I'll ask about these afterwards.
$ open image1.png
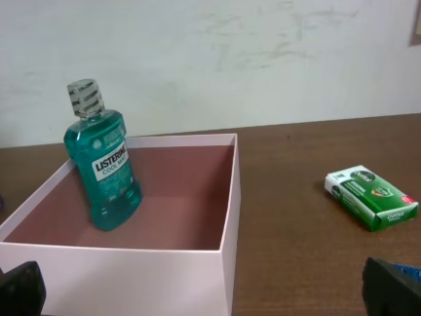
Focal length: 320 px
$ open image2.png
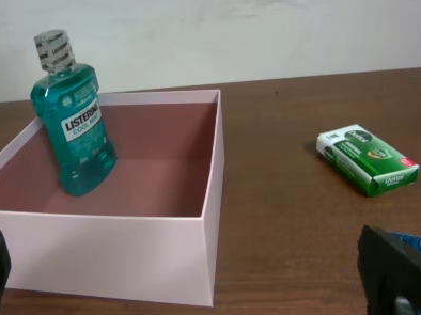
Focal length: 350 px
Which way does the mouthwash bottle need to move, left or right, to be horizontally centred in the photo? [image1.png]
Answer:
right
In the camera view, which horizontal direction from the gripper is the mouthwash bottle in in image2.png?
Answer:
left
